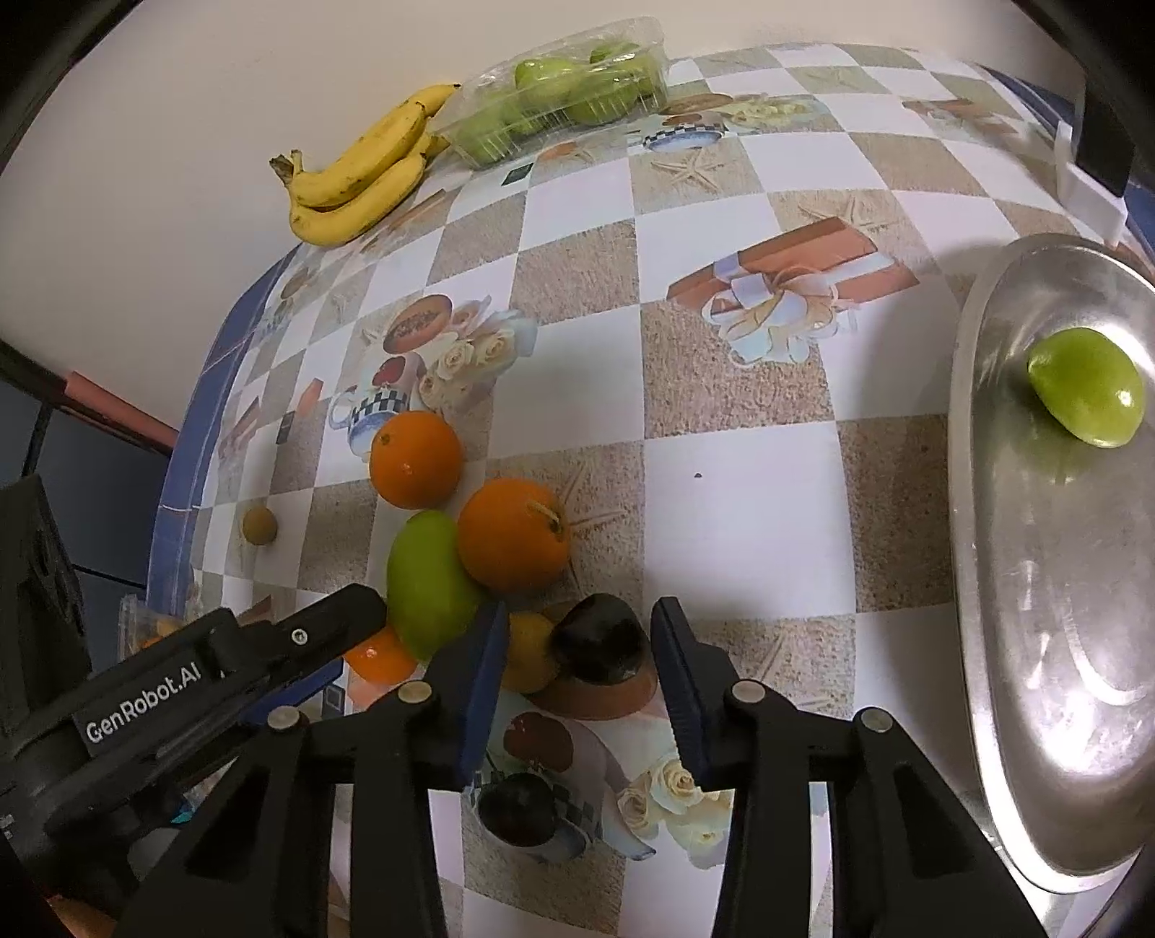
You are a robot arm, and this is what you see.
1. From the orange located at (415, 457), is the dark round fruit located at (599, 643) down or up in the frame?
Down
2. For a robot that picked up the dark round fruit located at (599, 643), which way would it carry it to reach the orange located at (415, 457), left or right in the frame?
Left
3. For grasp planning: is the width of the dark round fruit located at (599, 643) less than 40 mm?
Yes
